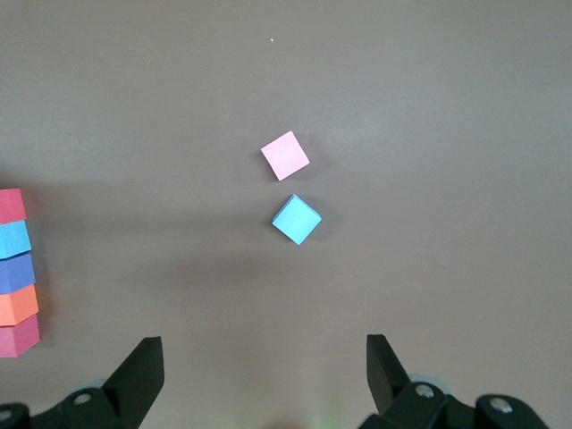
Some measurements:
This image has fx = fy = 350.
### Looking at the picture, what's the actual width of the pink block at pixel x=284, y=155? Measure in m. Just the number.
0.057

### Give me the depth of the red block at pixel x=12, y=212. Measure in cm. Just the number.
63.0

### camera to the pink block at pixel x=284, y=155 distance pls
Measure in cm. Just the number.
57.2

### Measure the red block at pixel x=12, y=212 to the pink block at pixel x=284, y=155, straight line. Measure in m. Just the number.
0.512

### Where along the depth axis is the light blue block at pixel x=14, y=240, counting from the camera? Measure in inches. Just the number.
24.7

